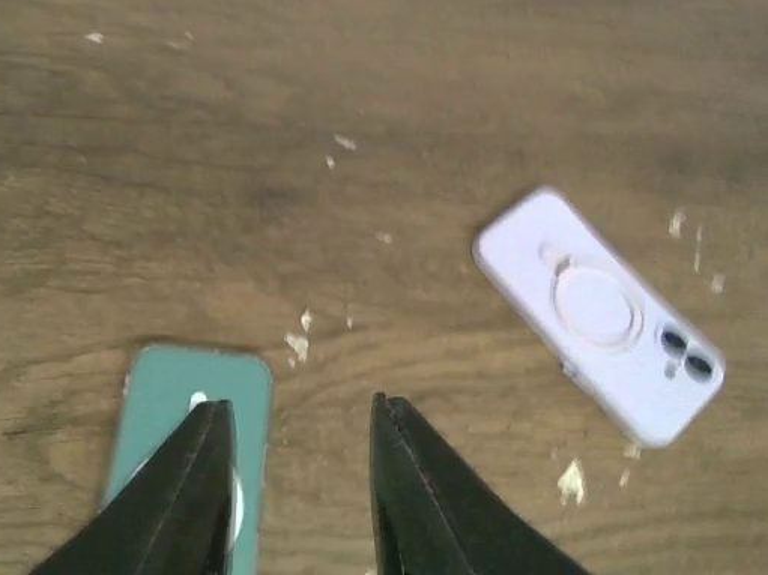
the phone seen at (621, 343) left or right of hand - Right.
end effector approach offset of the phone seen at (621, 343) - 20.7 centimeters.
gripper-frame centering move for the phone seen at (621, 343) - Right: 18.7 centimeters / down: 13.6 centimeters.
